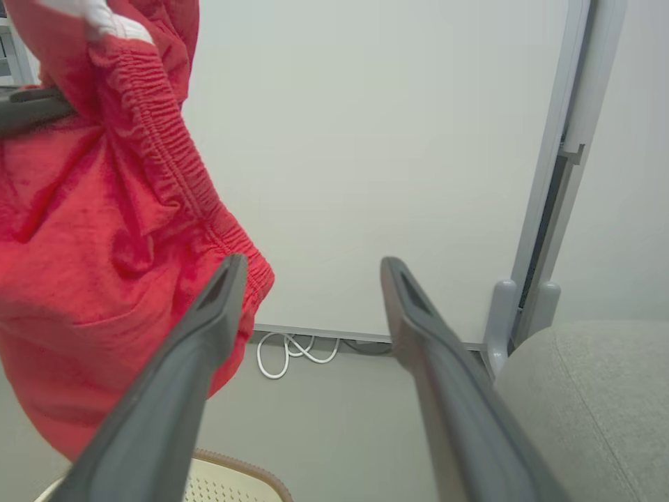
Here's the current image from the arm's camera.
Give the 3D distance separating the spot at pixel (113, 163) and the spot at pixel (29, 477). In meters, please. Answer: 0.743 meters
Is the spot at pixel (628, 356) nearer to the camera than the spot at pixel (29, 477), or the other way round? Answer: the spot at pixel (628, 356)
Depth of the spot at pixel (113, 163) from the viewer? In meters, please. Answer: 0.140 meters
What's the range from the camera to the spot at pixel (563, 126)? In meters, please. Answer: 0.566 meters
Which one is closer up, the spot at pixel (8, 424) or the spot at pixel (446, 339)? Answer: the spot at pixel (446, 339)
Give the depth of the spot at pixel (414, 452) relative to the camera. In meters, please. Answer: 0.615 meters
Can you measure the spot at pixel (446, 339) to the spot at pixel (8, 424)? In meters, please. Answer: 0.956 meters
